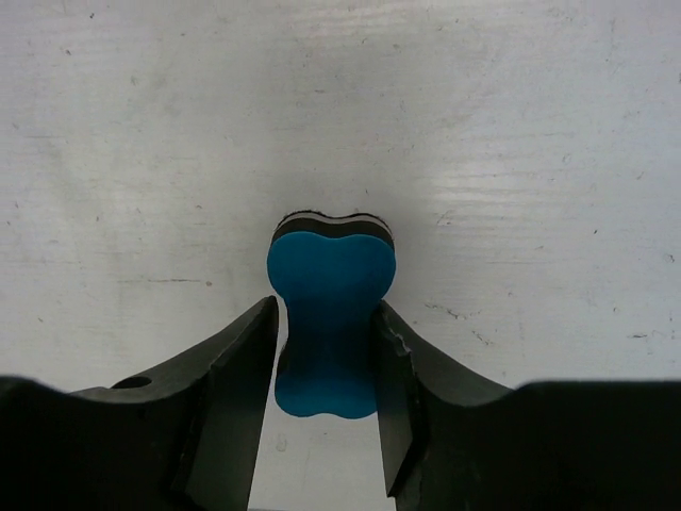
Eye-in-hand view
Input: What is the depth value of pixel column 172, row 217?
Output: 17.0 centimetres
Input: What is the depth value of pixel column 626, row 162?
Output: 14.7 centimetres
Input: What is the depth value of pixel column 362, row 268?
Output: 11.9 centimetres
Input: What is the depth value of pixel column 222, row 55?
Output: 14.3 centimetres
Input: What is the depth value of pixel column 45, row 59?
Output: 14.7 centimetres
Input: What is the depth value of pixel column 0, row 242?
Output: 18.2 centimetres
